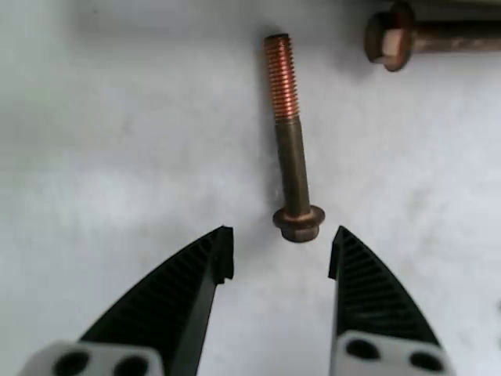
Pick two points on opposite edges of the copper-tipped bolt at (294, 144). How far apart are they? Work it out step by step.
Physical span ≈ 7.9 cm
Opposite edges: (289, 39), (299, 242)
Apparent span = √((299 - 289)² + (242 - 39)²) = 203 px
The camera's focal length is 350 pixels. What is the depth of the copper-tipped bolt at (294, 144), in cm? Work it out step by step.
Depth = focal length · physical span / apparent span = 350 · 7.9 / 203 = 13.6 cm
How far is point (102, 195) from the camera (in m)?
0.153
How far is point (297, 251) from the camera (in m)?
0.161
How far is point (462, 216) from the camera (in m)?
0.154
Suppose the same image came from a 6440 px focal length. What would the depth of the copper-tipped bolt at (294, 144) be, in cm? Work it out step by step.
Depth = focal length · physical span / apparent span = 6440 · 7.9 / 203 = 250.6 cm
